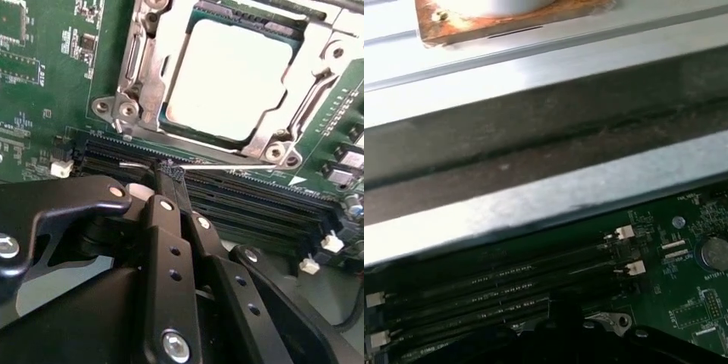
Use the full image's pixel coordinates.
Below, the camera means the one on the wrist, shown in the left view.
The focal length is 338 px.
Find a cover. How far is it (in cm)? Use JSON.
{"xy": [155, 77], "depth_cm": 13.7}
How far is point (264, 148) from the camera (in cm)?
15.4
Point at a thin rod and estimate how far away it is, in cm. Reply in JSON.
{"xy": [241, 167], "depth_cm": 16.3}
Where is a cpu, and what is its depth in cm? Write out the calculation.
Pixel: (226, 81)
Edge pixels: (215, 135), (248, 29)
Apparent span = √((248 - 215)² + (135 - 29)²) = 111 px
True span ≈ 4.4 cm
Distance = focal length × true span / apparent span = 338 × 4.4 / 111 = 13.4 cm
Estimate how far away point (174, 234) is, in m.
0.108
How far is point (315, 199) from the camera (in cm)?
17.3
